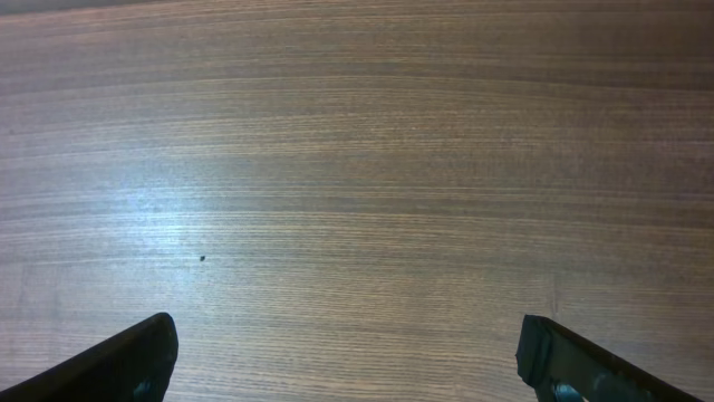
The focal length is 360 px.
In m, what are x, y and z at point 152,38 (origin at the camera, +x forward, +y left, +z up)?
(0.382, 0.214, 0.172)

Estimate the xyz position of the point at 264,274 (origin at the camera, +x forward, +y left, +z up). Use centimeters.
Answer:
(32.0, 7.8, -6.5)

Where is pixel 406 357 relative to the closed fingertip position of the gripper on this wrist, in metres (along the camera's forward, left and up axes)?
(0.198, -0.043, -0.093)

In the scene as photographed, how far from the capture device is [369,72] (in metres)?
0.345

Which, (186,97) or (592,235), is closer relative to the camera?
(592,235)

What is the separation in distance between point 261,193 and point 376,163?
10.9cm

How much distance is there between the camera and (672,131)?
30.3 cm

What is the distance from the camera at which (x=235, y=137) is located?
1.143ft

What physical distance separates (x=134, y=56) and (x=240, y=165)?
6.99 inches

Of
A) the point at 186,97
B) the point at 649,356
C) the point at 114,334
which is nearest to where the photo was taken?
the point at 649,356

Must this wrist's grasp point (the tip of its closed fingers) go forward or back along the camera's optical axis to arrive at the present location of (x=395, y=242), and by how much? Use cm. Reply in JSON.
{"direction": "forward", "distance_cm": 21.7}

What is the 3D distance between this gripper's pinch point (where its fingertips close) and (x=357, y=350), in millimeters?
223

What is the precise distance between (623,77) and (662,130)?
0.056 meters

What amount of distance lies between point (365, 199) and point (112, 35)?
33.2cm

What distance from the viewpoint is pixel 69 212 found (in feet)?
1.162

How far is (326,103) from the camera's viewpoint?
0.344m

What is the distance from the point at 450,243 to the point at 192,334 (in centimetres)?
23.8

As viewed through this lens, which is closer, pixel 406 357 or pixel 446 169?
pixel 406 357

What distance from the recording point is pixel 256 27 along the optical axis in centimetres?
36.9

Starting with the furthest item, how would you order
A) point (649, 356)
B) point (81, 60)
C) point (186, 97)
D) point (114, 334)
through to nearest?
1. point (81, 60)
2. point (186, 97)
3. point (114, 334)
4. point (649, 356)

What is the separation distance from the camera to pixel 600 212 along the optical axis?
297 millimetres

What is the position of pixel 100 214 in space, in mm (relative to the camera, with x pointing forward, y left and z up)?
(350, 246, -14)

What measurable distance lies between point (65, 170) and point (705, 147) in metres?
0.589

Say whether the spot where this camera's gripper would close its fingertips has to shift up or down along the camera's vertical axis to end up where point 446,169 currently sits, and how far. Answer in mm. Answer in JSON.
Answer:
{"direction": "up", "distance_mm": 62}

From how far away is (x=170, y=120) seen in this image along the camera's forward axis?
361 mm

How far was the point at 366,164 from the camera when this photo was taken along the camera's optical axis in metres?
0.328

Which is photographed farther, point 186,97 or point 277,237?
point 186,97
